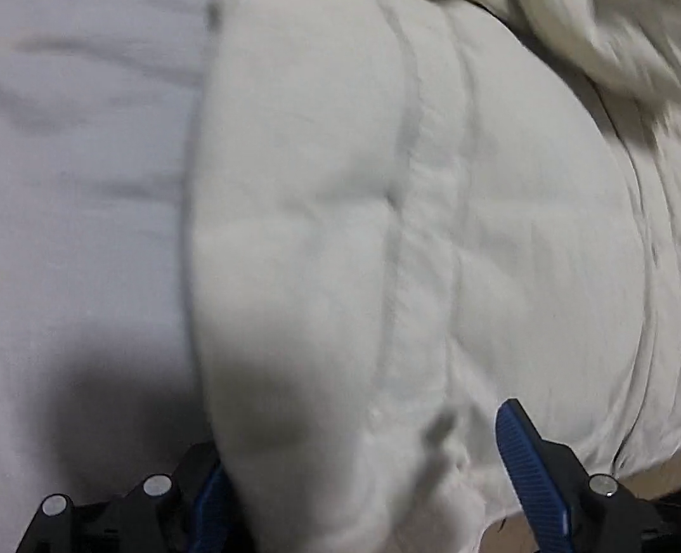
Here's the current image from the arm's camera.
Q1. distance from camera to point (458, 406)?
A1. 14.2 centimeters

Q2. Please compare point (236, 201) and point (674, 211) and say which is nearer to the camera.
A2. point (236, 201)

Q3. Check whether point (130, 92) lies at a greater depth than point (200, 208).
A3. yes

